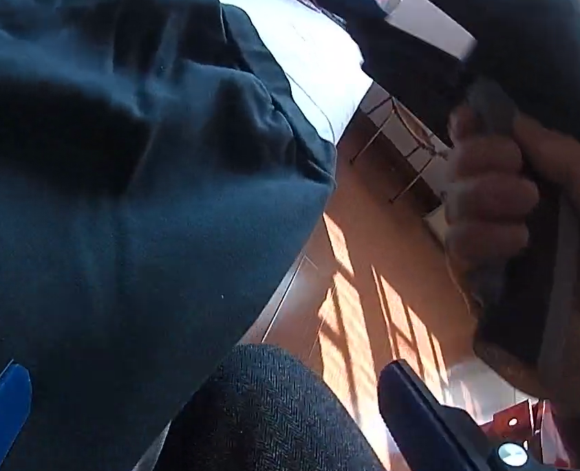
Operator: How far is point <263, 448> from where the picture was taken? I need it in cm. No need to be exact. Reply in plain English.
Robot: From where the picture was taken, point <263, 448> is about 21cm away.
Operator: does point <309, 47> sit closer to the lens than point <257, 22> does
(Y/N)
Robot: N
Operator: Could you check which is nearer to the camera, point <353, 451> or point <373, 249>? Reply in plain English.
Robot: Between point <353, 451> and point <373, 249>, the one more in the foreground is point <353, 451>.
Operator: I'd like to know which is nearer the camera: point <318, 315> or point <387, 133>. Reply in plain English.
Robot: Weighing point <318, 315> against point <387, 133> for camera distance, the nearer is point <318, 315>.
